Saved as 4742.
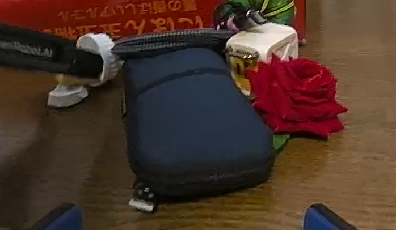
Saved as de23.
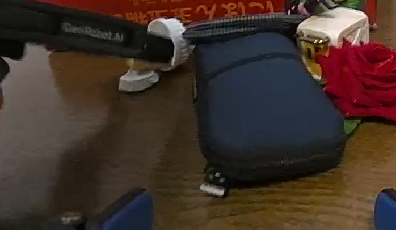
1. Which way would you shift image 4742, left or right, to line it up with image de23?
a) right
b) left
a
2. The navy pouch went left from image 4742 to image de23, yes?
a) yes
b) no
b
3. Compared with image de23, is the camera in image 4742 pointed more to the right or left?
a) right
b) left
a
